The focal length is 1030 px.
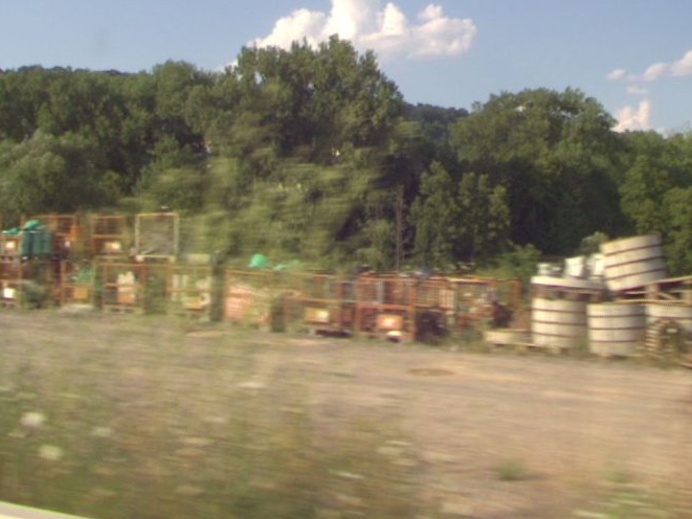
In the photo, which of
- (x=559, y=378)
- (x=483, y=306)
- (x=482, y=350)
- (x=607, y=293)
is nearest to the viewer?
(x=559, y=378)

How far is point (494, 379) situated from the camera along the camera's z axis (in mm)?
11606

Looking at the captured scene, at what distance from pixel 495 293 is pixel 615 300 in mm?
2133

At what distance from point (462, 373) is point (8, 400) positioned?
16.8 feet

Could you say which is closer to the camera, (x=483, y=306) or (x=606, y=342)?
(x=606, y=342)

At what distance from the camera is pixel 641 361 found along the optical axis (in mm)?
13330

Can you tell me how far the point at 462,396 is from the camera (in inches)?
402

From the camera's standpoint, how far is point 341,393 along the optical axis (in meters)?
10.2

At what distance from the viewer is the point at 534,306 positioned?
1602 centimetres

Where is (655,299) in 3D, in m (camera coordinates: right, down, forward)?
(4.16, 0.52, 13.92)

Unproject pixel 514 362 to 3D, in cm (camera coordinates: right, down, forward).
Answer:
(211, 123, 1299)

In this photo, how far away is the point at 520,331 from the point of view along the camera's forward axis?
50.1ft

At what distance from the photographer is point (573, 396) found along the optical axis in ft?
33.5

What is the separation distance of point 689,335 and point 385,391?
4829 millimetres

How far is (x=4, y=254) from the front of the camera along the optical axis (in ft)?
73.4

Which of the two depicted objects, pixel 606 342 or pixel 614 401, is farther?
pixel 606 342

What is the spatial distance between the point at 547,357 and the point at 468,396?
12.6ft

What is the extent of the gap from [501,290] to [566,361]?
15.4ft

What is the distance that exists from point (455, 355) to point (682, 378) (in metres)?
3.12

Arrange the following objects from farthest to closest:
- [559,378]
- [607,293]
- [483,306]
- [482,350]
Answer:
[483,306]
[607,293]
[482,350]
[559,378]

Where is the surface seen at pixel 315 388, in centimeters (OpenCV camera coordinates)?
(-31, 127, 1064)

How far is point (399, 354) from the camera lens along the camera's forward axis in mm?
13655

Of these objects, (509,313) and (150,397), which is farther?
(509,313)
